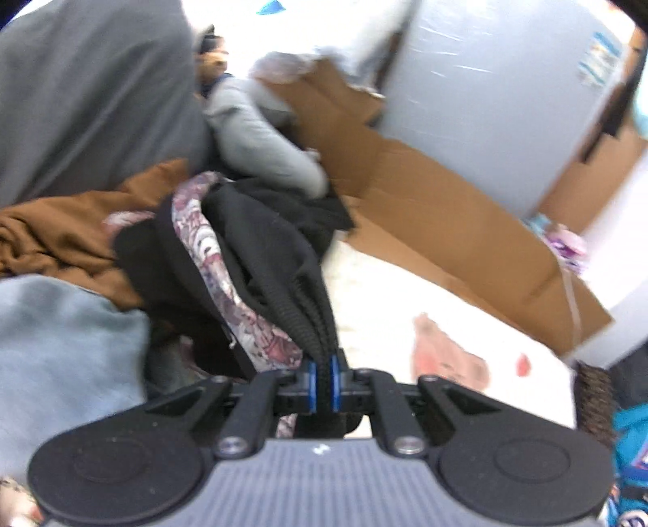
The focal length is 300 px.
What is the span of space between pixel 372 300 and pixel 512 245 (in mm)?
377

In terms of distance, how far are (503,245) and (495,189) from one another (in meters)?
0.13

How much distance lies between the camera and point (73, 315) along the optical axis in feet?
0.68

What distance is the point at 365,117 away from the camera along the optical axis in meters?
0.60

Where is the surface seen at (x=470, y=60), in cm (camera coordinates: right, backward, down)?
(31.0, -43.5, -44.9)

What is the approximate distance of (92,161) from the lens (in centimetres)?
29.9

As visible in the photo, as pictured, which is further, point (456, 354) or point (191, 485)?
point (456, 354)

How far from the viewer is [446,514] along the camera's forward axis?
0.04 metres

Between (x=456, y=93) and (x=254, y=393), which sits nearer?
(x=254, y=393)

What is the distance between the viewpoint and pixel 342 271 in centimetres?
57.6

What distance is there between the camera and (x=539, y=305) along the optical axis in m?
0.62

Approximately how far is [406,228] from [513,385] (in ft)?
1.53

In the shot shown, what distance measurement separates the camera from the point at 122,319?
0.788 ft

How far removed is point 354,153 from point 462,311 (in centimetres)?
44.9

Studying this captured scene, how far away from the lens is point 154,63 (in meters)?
0.31

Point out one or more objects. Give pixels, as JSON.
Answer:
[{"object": "black garment", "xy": [259, 243]}]

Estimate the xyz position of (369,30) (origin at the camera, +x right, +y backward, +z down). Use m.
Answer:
(0.096, -0.424, -0.478)

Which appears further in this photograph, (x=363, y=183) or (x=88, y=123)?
(x=363, y=183)
